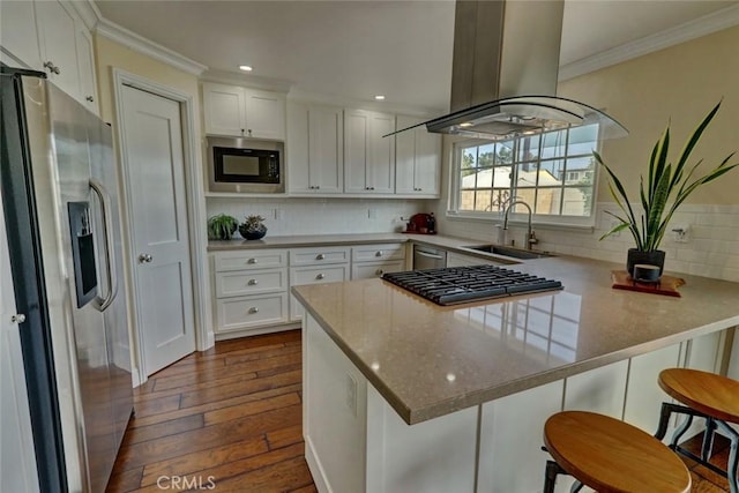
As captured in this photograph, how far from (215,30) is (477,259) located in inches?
97.2

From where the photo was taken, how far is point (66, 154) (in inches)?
49.3

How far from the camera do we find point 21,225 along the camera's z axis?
3.54 ft

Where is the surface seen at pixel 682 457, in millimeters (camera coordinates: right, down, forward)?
(1631, 1099, 1800)

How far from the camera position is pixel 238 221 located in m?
3.53

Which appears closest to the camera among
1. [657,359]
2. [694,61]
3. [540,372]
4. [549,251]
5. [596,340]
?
[540,372]

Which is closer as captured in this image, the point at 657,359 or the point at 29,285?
the point at 29,285

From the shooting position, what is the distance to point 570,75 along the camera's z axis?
8.70ft

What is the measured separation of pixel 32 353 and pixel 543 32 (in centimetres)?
224

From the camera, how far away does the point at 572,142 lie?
273cm

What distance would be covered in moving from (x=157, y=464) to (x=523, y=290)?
196 cm

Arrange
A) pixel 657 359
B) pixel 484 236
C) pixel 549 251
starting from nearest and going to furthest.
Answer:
pixel 657 359
pixel 549 251
pixel 484 236

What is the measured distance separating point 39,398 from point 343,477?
1063 millimetres

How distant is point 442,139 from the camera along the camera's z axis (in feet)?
13.7

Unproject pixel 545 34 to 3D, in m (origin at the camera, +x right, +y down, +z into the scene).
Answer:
(0.75, -0.90, 1.47)

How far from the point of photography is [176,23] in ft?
6.77

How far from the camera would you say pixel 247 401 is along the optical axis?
2.26m

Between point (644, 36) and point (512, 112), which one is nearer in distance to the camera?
point (512, 112)

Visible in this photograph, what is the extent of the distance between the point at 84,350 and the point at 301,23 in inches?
78.5

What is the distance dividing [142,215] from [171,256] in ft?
1.33

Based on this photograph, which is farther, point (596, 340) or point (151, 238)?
point (151, 238)

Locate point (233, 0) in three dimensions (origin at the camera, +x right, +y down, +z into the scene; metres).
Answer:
(-0.71, -1.29, 1.82)

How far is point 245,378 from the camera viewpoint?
255cm
